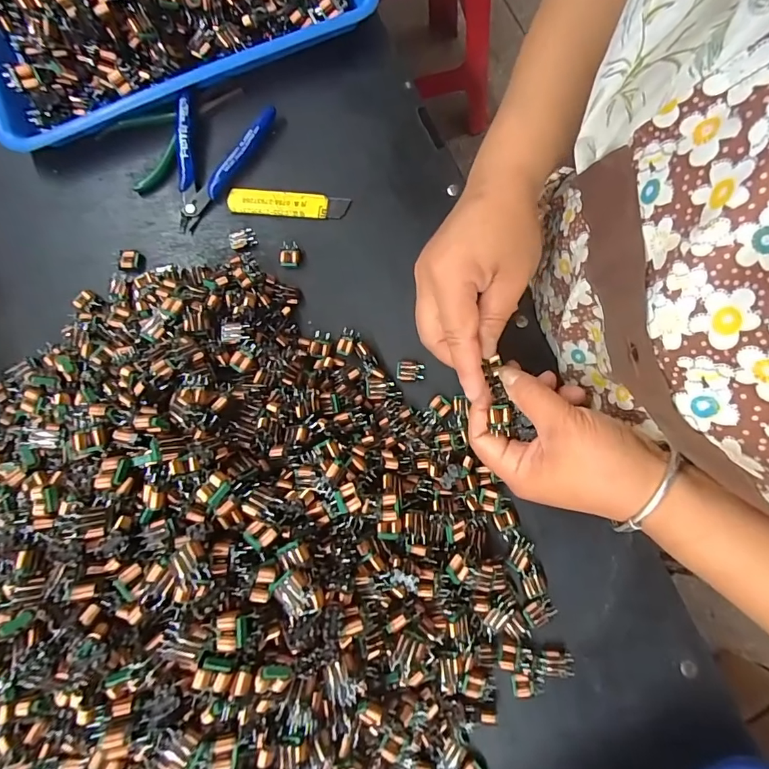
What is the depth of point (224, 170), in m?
0.361
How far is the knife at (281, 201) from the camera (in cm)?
36.6
